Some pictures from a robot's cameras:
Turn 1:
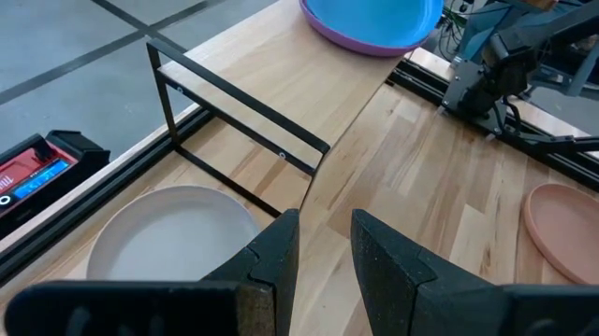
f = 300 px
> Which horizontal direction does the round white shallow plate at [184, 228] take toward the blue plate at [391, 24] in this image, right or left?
right
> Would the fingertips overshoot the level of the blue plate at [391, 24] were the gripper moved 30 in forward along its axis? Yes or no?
yes
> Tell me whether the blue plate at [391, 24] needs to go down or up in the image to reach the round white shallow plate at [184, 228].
down
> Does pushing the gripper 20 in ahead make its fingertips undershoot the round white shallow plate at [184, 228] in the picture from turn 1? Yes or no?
no
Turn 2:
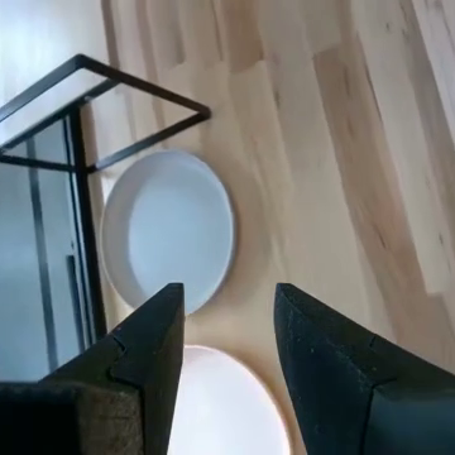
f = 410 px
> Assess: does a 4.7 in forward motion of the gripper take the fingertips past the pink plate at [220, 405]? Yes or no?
no
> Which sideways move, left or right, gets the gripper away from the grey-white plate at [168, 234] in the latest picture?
right
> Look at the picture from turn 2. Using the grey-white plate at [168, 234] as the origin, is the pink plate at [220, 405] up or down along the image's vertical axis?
down
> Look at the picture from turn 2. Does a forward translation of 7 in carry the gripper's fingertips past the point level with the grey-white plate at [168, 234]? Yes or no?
no
